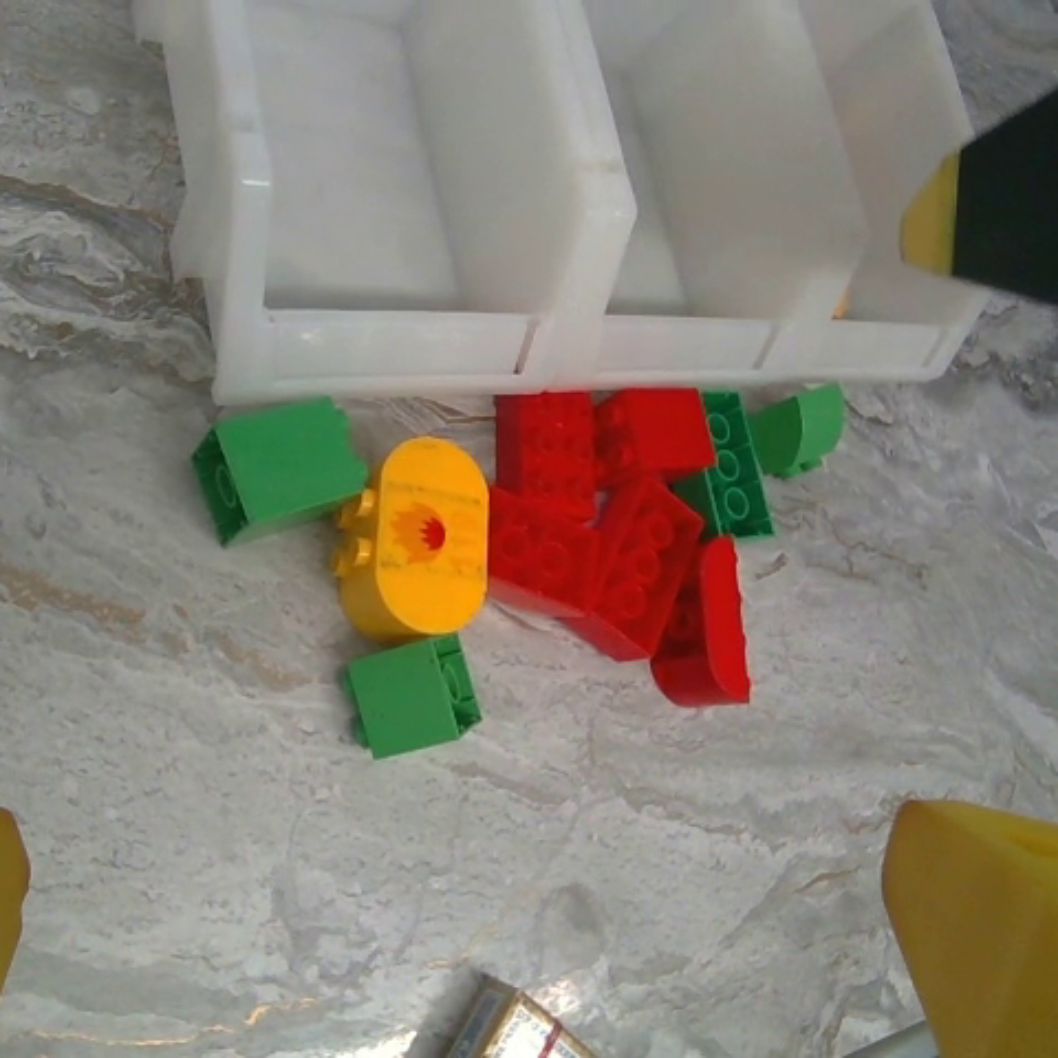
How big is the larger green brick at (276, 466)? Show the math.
Physical size ≈ 4.8 cm
Endpoints: (204, 492), (350, 441)
Size in pixels = √((350 − 204)² + (492 − 441)²) = 155 px
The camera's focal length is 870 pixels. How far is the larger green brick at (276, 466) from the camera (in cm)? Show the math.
Distance from the camera = focal length × physical size / size in pixels = 870 × 4.8 / 155 = 26.9 cm
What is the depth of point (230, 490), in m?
0.258
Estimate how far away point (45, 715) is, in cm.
23.7
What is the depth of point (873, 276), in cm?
43.3
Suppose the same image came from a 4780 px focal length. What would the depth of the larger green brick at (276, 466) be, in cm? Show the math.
Distance from the camera = focal length × physical size / size in pixels = 4780 × 4.8 / 155 = 148.0 cm
